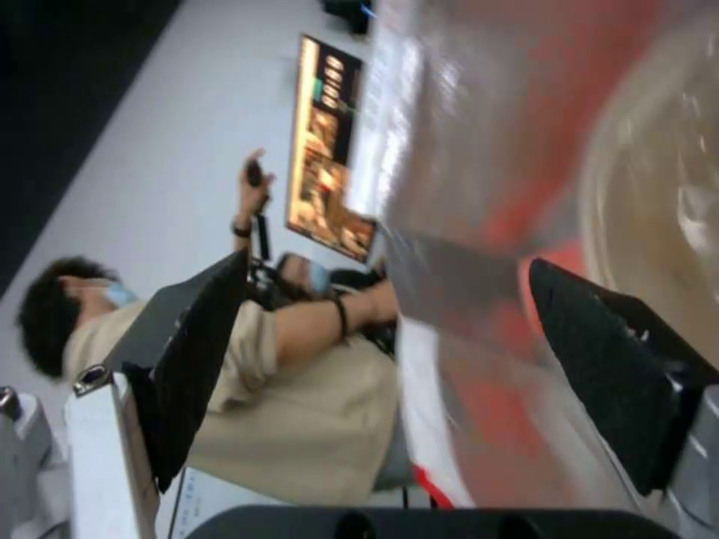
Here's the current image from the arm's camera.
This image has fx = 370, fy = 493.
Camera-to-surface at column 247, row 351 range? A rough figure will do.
Roughly 70 cm.

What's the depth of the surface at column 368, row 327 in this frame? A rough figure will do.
Approximately 90 cm.

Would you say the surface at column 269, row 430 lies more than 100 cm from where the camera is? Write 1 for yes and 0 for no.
0

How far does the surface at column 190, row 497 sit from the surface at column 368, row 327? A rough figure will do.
Straight line: 188 cm.

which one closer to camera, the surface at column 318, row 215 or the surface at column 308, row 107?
Closer: the surface at column 308, row 107

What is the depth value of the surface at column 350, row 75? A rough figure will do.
It's roughly 110 cm from the lens.

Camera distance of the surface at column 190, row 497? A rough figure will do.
The surface at column 190, row 497 sits about 216 cm away.

